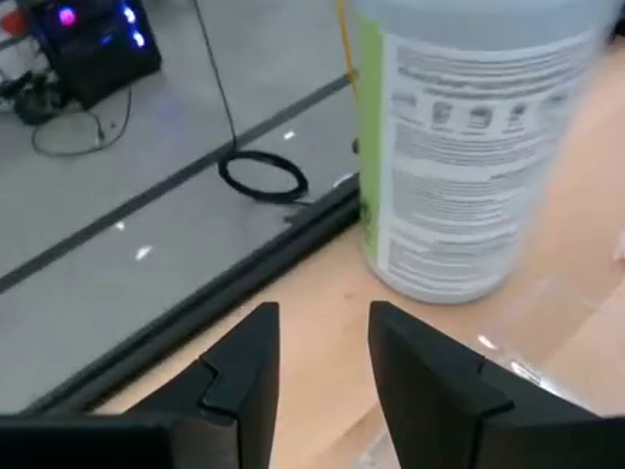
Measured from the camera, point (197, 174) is 5.6 feet away.
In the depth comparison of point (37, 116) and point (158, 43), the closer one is point (37, 116).
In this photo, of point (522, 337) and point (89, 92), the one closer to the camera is point (522, 337).
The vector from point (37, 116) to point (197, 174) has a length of 3.3 feet.
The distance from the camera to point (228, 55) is 7.4 feet.
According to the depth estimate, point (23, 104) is 6.9 feet from the camera.
